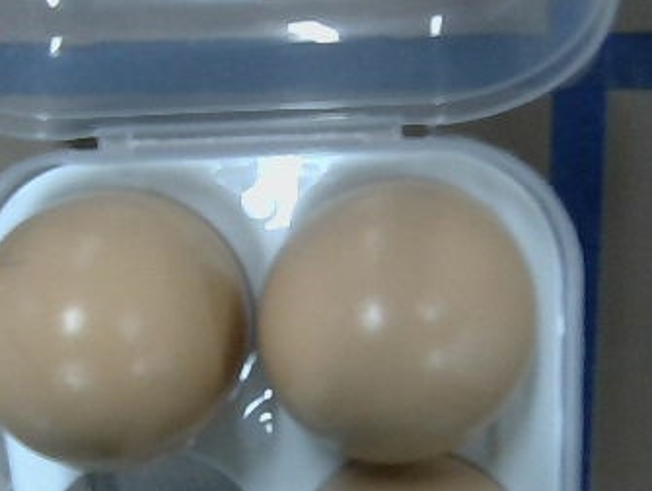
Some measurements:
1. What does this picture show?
A close view from above of brown eggs in a plastic container with a see-through lid, with blue strips on the surface around it.
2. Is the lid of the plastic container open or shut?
Open
3. Give me the direct distance from the spot at pixel (310,43) to the egg box seen at (271,449). Use cm.
Roughly 7.6 cm
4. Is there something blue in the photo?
Yes, there are blue strips on the surface by the container.
